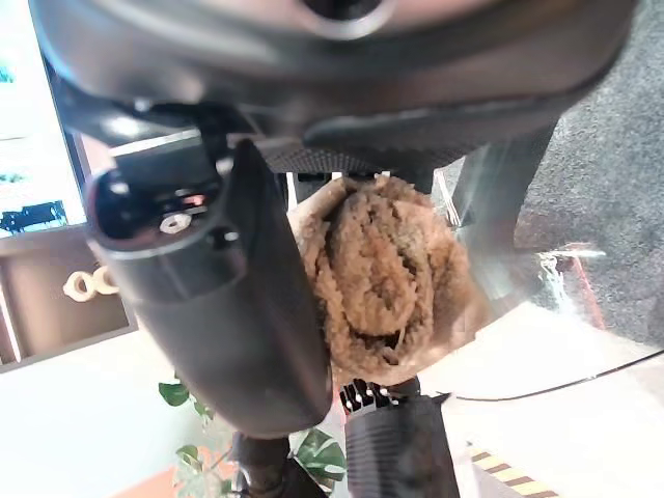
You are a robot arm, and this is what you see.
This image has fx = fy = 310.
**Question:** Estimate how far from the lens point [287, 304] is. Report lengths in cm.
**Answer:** In this image, the depth of point [287, 304] is roughly 8.2 centimetres.

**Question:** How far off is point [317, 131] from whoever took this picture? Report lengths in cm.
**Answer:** Looking through the camera, point [317, 131] is about 6.1 centimetres away.

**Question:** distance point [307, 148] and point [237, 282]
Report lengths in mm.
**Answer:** The distance from point [307, 148] to point [237, 282] is 34 millimetres.

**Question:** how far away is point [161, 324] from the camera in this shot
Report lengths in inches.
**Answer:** From the viewpoint of this photo, point [161, 324] is 2.8 inches away.

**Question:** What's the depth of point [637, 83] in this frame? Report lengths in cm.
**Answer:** Point [637, 83] is at a depth of 48.9 centimetres.

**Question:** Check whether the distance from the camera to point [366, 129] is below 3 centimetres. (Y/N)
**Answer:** N

